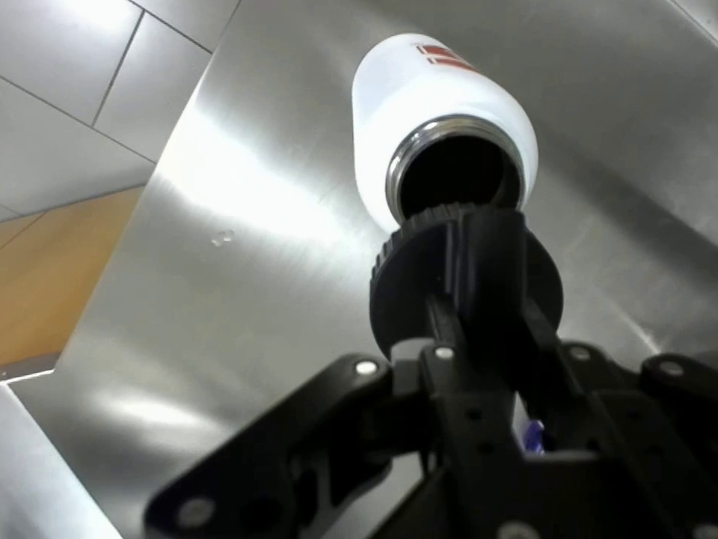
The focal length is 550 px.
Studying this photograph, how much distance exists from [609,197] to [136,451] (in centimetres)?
57.5

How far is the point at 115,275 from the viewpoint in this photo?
1.704ft

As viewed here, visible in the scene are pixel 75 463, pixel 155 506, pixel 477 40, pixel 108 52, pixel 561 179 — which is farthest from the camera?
pixel 108 52

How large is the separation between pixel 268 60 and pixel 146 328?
11.33 inches

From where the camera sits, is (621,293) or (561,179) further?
(621,293)

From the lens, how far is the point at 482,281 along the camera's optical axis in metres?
0.14

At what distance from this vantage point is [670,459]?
0.08m

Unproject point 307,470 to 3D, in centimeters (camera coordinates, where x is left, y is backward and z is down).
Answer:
(0.9, -9.7, 3.5)

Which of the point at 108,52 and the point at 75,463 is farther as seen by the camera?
the point at 108,52

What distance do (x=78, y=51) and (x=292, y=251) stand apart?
3.137ft

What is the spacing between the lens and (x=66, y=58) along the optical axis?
3.887 feet

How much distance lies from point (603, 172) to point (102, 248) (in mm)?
782

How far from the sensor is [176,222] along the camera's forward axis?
0.49 m

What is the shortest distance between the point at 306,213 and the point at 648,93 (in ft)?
1.01

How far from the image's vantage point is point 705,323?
57.4 centimetres

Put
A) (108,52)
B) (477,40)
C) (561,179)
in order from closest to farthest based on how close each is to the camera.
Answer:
(477,40), (561,179), (108,52)

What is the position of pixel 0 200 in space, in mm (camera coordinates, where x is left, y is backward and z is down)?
(848, -1334, -164)

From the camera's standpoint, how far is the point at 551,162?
481 millimetres

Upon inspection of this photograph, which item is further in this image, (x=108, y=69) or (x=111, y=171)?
(x=111, y=171)

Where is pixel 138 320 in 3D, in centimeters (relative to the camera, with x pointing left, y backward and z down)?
(21.6, -54.6, 5.0)

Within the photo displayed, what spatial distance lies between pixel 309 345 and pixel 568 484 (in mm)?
493

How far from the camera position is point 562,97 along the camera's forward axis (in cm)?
45.3

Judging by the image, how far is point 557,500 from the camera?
0.273 feet
